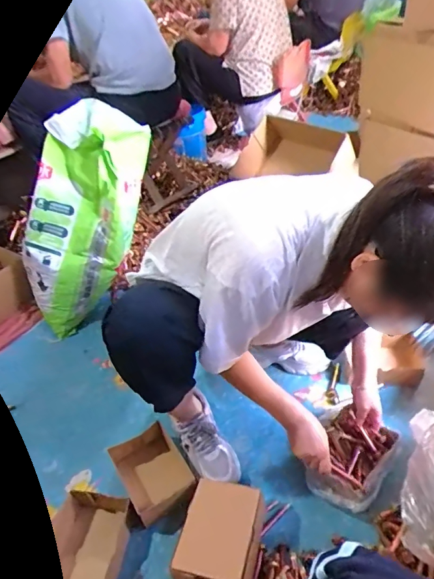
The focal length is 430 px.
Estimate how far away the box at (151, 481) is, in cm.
92.1
